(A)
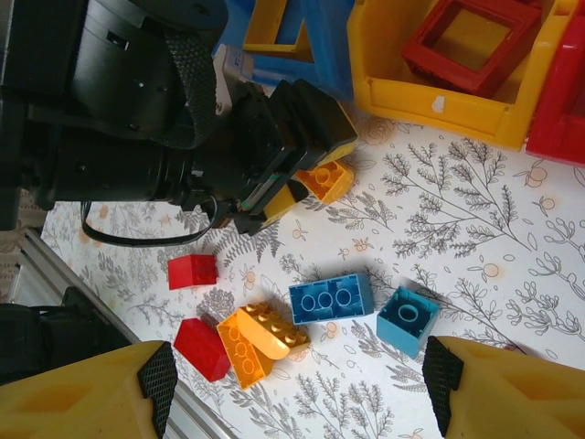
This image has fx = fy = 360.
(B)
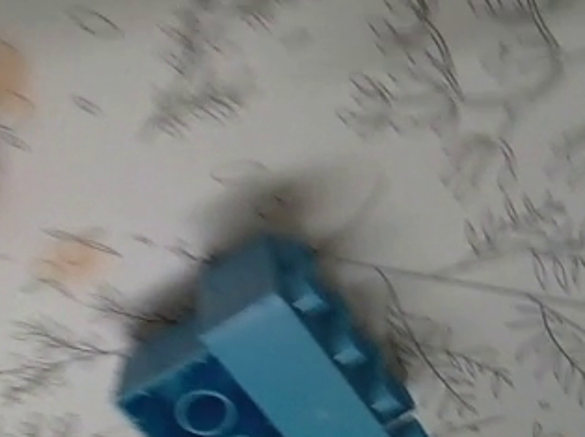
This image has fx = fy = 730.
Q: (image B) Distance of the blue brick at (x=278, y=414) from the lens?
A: 6.1 inches.
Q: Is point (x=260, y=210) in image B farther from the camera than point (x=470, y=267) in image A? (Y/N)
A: N.
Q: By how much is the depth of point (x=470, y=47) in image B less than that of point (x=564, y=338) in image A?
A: 2.0 inches.
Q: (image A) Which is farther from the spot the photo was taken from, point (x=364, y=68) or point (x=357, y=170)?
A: Point (x=357, y=170).
